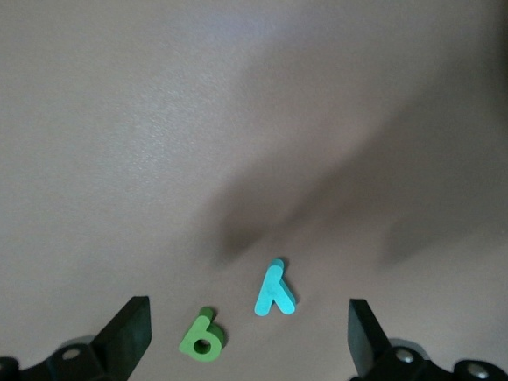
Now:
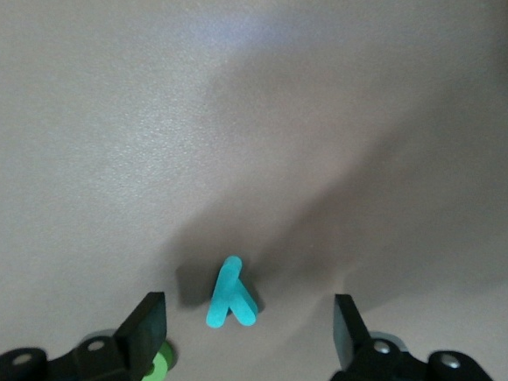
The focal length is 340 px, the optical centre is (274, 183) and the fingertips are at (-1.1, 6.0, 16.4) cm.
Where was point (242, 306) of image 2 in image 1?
[284, 298]
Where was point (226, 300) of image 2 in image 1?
[271, 294]
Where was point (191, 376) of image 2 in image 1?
[241, 355]
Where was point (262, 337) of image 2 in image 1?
[299, 323]
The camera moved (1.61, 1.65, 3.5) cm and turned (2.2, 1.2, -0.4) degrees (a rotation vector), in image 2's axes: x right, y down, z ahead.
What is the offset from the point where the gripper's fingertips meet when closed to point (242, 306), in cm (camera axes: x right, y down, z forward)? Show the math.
Match in image 1: (284, 298)
Lens distortion: small
Without the rotation = (284, 298) rotated by (-2.2, -1.2, 0.4) degrees = (276, 313)
Disparity in x = 276 - 242 = 34 px
Pixels from centre = 276 - 274 = 2 px
Depth = (focal length × move right - pixels from centre × move ahead) / disparity = (340 × 1.61 - 2 × 3.5) / 34 = (547.4 - 7) / 34 = 540.4 / 34 = 15.9 cm
Right of the camera = (x - centre x) × depth / focal length = (242 - 274) × 15.9 / 340 = -1.5 cm
Down from the camera = (y - centre y) × depth / focal length = (306 - 183) × 15.9 / 340 = 5.8 cm
From the fingertips = (right, down, depth) - fingertips = (-1.5, 5.8, 15.9) - (-1.1, 6.0, 16.4) = (-0.4, -0.2, -0.5) cm
Between the fingers? yes
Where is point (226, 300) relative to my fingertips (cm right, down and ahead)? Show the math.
Match in image 1: (271, 294)
Lens distortion: small
Without the rotation = (271, 294) rotated by (-2.2, -1.2, 0.4) degrees = (263, 309)
Disparity in x = 263 - 226 = 37 px
Pixels from centre = 263 - 274 = -11 px
Depth = (focal length × move right - pixels from centre × move ahead) / disparity = (340 × 1.61 - (-11) × 3.5) / 37 = (547.4 - (-38.5)) / 37 = 585.9 / 37 = 15.8 cm
Right of the camera = (x - centre x) × depth / focal length = (226 - 274) × 15.8 / 340 = -2.2 cm
Down from the camera = (y - centre y) × depth / focal length = (300 - 183) × 15.8 / 340 = 5.4 cm
From the fingertips = (right, down, depth) - fingertips = (-2.2, 5.4, 15.8) - (-1.1, 6.0, 16.4) = (-1.1, -0.6, -0.6) cm
Between the fingers? yes
